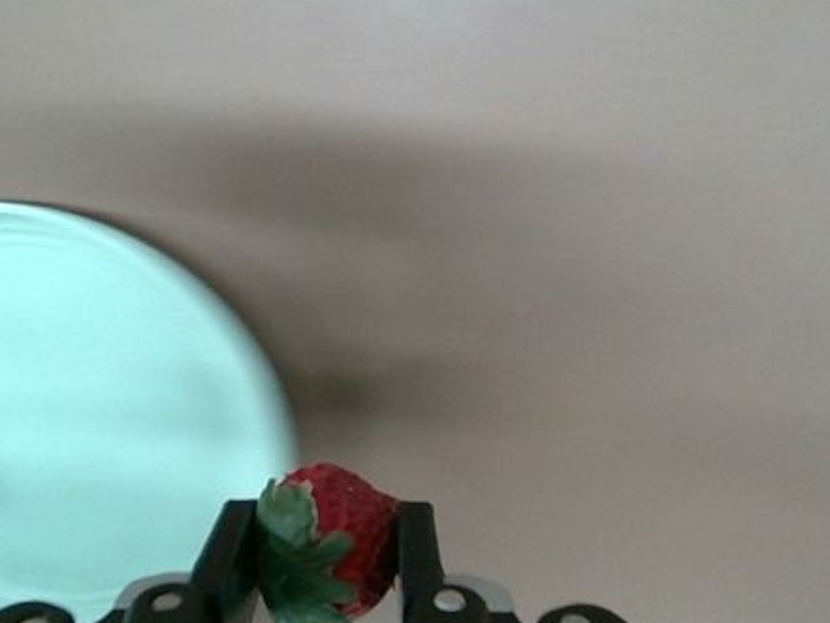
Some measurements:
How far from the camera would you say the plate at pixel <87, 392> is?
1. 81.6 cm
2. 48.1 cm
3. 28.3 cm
3

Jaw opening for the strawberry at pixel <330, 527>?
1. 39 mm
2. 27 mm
2

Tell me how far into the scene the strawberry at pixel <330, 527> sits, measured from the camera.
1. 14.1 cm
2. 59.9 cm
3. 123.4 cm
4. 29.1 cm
1

